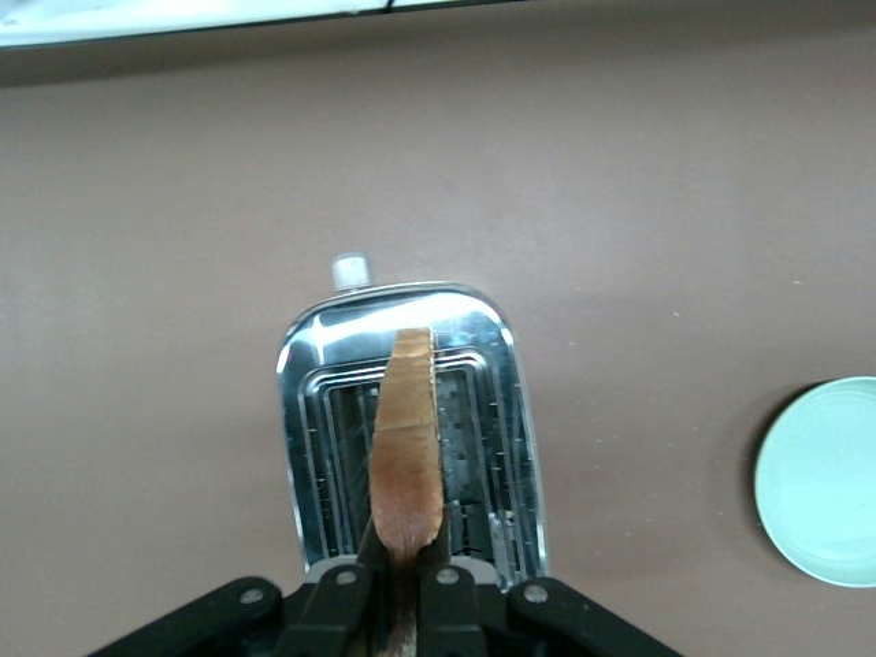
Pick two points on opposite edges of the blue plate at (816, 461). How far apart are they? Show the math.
Real size ≈ 17.7 cm
Edges: (815, 389), (815, 576)
Apparent size = 576 - 389 = 187 px
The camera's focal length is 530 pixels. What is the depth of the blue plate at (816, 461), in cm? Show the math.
Depth = focal length · real size / apparent size = 530 · 17.7 / 187 = 50.2 cm
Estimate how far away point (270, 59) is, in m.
0.497
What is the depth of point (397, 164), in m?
0.501
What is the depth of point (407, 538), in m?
0.131
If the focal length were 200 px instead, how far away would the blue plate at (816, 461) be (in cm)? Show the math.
Depth = focal length · real size / apparent size = 200 · 17.7 / 187 = 18.9 cm
